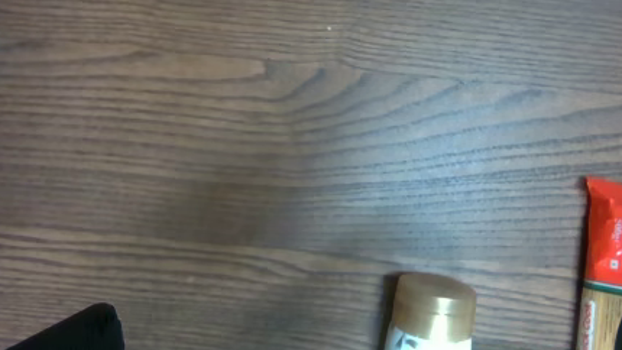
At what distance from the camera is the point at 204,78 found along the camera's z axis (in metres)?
0.319

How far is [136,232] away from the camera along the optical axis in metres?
0.318

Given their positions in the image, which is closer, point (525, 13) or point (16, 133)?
point (525, 13)

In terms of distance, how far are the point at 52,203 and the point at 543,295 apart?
12.84 inches

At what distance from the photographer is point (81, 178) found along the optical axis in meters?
0.322

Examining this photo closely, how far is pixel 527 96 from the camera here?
302 millimetres

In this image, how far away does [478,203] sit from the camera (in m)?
0.302

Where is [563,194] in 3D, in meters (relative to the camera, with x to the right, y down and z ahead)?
(0.169, 0.013, 0.298)

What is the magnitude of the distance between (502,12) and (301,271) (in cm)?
22.0

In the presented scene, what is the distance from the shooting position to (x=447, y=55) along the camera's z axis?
0.307 metres

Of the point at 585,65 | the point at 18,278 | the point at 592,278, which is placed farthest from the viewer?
the point at 18,278

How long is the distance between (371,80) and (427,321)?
0.156m

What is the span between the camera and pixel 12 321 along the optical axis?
321mm

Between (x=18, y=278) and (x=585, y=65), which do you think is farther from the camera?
(x=18, y=278)

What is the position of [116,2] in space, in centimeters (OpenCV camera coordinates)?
(-12.8, -11.5, 32.5)

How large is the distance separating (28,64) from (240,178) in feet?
0.524

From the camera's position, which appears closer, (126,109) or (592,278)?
(592,278)

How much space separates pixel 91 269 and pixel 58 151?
0.263 ft

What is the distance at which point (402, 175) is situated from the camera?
1.005ft

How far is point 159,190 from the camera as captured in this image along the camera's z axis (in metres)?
0.318

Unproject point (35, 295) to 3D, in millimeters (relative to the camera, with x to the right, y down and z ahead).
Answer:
(-175, 77, 321)

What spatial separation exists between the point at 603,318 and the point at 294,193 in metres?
0.211

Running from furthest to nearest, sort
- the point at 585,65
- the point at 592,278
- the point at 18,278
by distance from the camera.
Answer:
1. the point at 18,278
2. the point at 585,65
3. the point at 592,278
